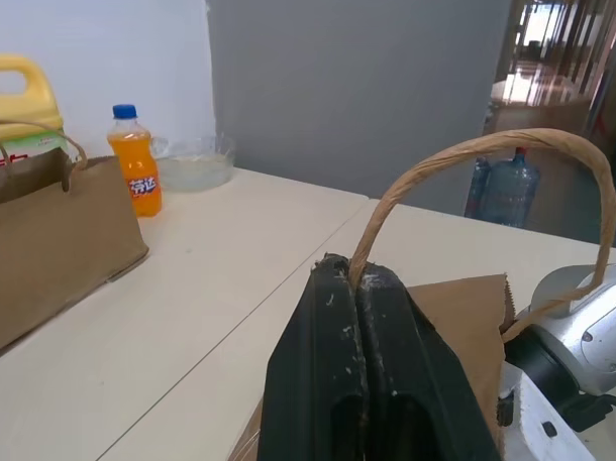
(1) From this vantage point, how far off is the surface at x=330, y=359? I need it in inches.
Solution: Approximately 2.4 in.
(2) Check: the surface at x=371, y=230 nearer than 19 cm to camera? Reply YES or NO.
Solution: YES.
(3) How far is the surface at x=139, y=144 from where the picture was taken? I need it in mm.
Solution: Approximately 562 mm.
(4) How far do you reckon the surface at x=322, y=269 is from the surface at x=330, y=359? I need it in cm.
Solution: Approximately 2.6 cm.
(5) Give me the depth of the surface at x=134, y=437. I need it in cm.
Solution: Approximately 28.2 cm.
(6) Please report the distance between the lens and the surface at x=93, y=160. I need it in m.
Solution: Approximately 0.417 m.
